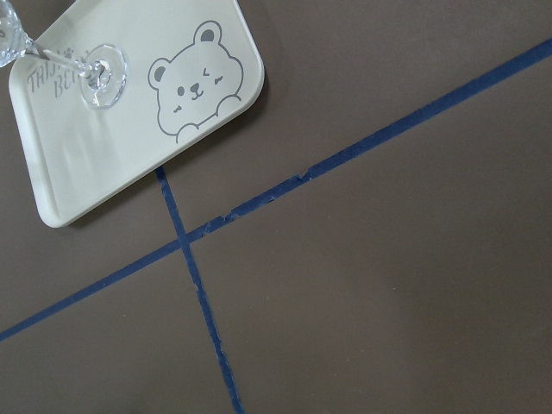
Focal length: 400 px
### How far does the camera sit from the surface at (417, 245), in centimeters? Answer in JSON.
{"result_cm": 28.5}

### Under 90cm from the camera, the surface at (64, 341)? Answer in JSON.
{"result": true}

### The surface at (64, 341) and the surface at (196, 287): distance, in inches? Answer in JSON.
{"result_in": 7.6}

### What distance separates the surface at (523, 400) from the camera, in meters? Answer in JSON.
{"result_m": 0.253}

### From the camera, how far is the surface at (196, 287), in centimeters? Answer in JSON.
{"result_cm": 36.7}

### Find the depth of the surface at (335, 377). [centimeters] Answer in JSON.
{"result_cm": 30.7}

